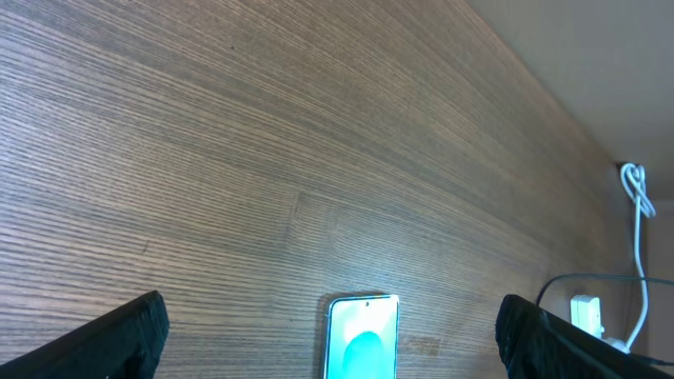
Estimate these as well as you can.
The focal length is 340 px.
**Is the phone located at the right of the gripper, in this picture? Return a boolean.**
true

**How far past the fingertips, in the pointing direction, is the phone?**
The axial distance from the jaws to the phone is 113 mm.

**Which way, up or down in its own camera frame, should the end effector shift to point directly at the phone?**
Aiming the end effector at the phone requires, in the camera image, a move down.

